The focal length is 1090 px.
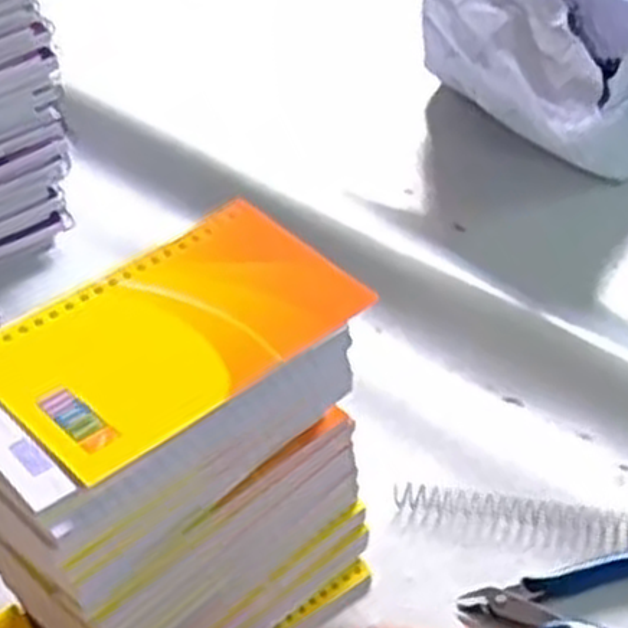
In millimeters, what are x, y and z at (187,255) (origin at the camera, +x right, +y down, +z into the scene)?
(-48, -22, 434)

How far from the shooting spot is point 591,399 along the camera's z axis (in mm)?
558

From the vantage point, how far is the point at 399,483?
1.696 ft

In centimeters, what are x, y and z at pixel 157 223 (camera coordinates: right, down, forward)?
(-9.3, -5.3, 67.8)

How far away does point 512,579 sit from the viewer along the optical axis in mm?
486

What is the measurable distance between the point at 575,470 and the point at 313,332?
0.653ft

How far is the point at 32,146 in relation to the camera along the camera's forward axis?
2.029 feet

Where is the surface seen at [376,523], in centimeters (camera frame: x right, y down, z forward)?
(3.0, 9.8, 50.3)

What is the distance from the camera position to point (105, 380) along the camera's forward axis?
383mm

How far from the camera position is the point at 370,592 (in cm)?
48.2

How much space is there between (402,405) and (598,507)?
4.59 inches

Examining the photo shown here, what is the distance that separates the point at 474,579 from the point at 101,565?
0.193 m

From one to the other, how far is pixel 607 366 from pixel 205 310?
0.822 feet

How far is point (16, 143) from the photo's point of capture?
1.996ft

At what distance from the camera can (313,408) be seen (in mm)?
414

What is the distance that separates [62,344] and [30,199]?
26.6cm

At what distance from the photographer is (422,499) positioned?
509 mm
